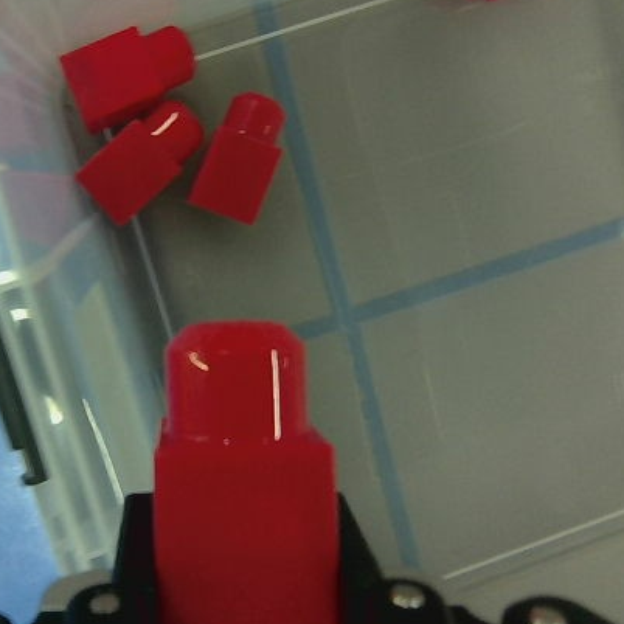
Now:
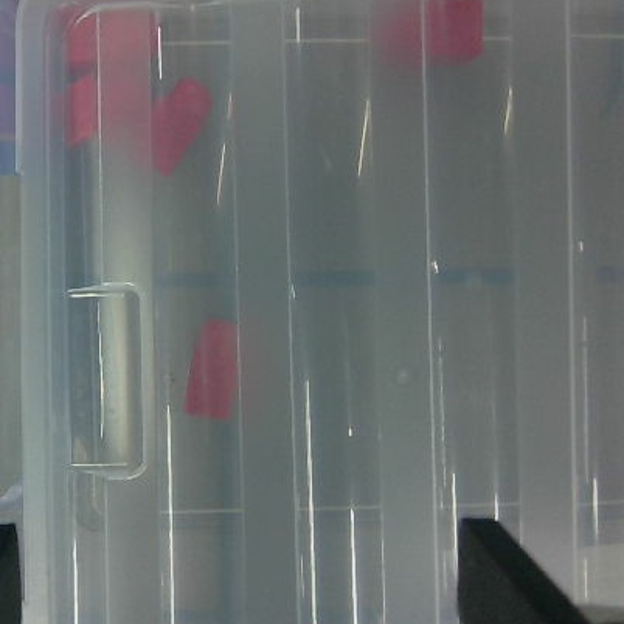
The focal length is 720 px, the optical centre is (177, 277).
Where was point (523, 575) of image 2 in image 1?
on the gripper
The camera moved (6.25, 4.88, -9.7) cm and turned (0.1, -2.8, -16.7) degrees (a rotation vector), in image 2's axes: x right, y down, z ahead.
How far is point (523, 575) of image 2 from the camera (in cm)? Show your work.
Match in image 1: it moves with the camera, so can't triangulate
Estimated depth ≈ 12.0 cm
